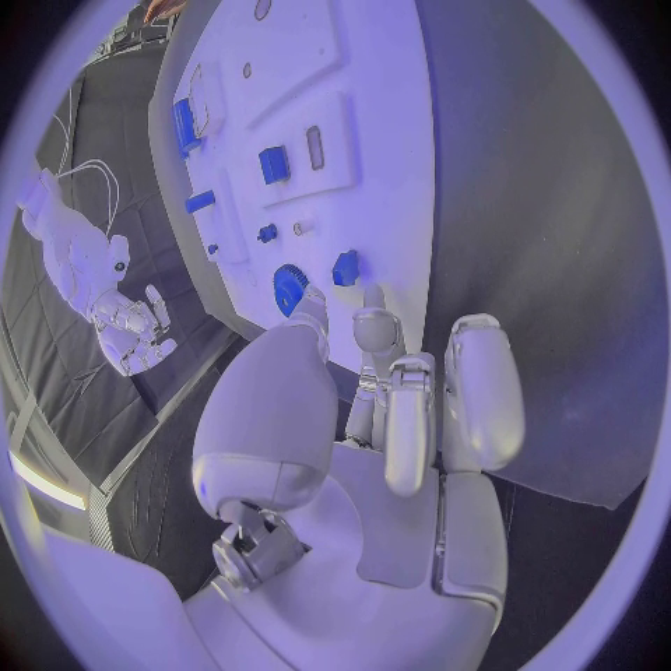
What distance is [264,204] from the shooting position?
0.16 m

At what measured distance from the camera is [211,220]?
0.23 m

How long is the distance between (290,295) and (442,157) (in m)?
0.17

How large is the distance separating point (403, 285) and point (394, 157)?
72 millimetres

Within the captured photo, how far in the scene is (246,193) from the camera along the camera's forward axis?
6.87 inches

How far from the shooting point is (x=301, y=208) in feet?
0.49

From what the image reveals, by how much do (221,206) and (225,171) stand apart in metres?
0.04

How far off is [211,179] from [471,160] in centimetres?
27.7

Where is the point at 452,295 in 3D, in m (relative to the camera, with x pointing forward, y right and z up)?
(0.121, 0.081, 0.024)

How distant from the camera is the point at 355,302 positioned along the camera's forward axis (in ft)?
0.56

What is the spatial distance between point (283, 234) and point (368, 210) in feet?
0.33

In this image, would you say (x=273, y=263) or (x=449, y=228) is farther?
(x=273, y=263)

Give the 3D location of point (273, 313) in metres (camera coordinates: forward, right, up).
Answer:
(0.285, -0.102, 0.029)

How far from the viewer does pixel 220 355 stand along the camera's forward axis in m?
1.16

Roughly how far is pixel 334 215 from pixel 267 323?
8.75 inches

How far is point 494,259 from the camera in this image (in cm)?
9.2

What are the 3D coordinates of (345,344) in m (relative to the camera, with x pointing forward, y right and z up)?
(0.213, 0.008, -0.006)

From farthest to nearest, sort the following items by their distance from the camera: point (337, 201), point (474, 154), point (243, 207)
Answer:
point (243, 207) > point (337, 201) > point (474, 154)

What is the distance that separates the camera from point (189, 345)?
104.7 centimetres

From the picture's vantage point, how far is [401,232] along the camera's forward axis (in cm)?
11.5

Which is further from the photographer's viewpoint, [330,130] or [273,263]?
[273,263]

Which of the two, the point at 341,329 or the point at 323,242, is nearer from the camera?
the point at 323,242

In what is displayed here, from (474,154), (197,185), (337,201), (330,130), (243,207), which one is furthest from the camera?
(197,185)
